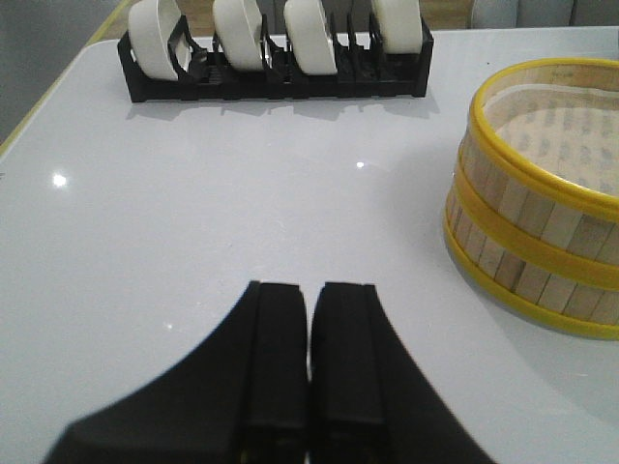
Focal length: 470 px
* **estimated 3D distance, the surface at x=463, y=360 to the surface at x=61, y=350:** 306 millimetres
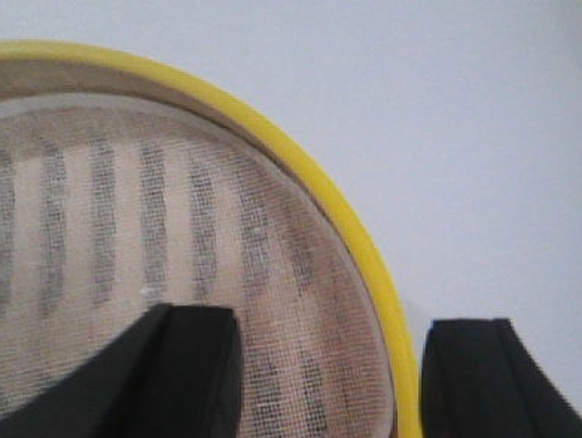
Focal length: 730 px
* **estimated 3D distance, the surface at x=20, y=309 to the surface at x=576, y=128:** 248 millimetres
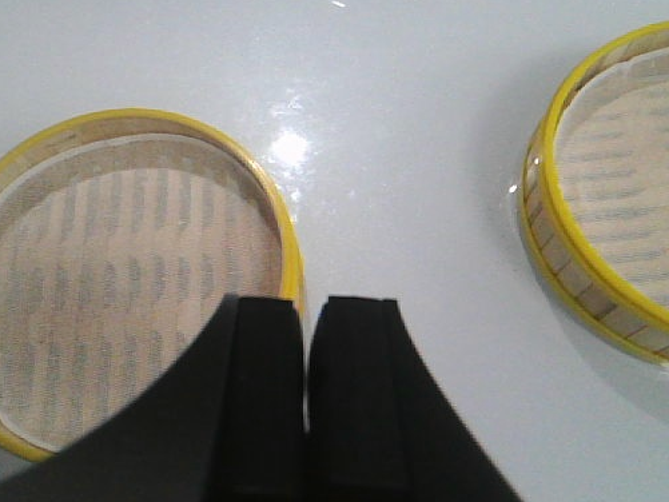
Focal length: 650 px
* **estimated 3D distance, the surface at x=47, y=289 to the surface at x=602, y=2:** 467 millimetres
